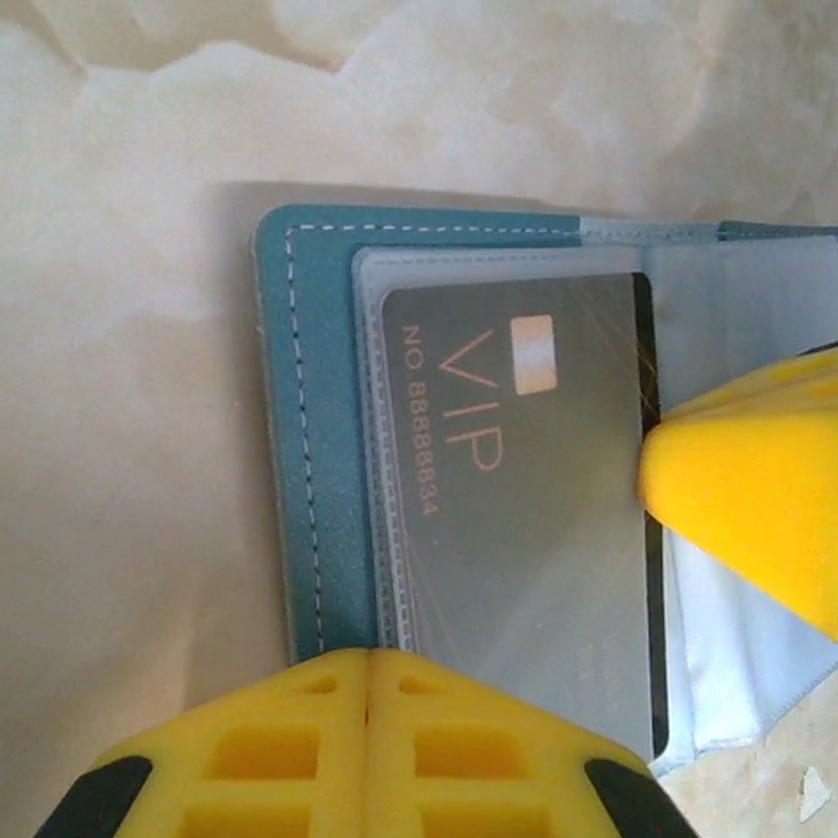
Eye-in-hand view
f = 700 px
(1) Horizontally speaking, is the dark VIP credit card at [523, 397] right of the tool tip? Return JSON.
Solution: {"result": true}
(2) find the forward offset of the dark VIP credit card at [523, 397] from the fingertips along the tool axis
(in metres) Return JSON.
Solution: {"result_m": 0.024}
